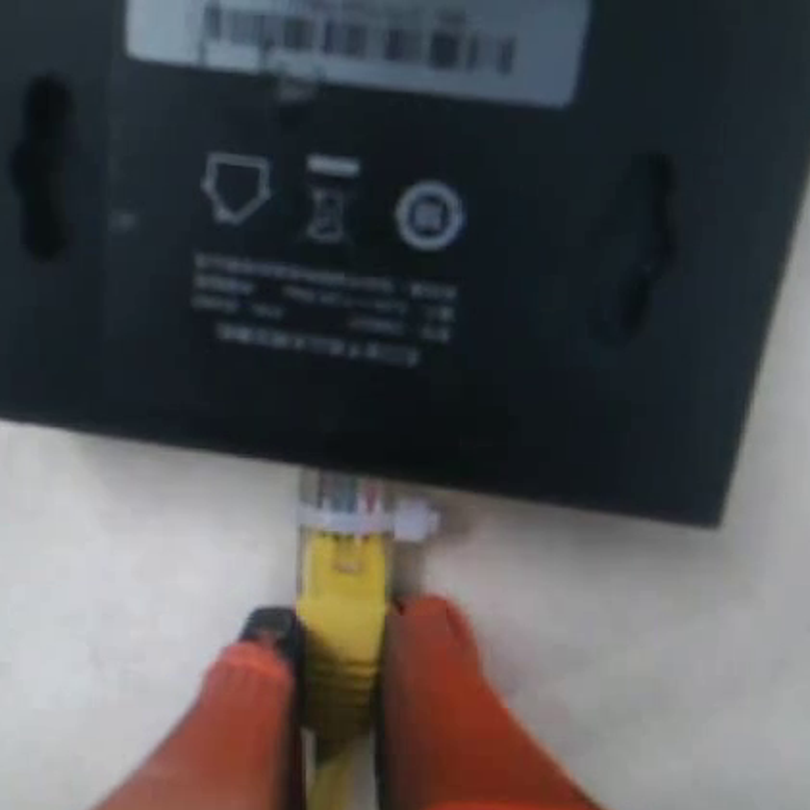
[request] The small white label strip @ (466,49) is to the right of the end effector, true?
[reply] Yep.
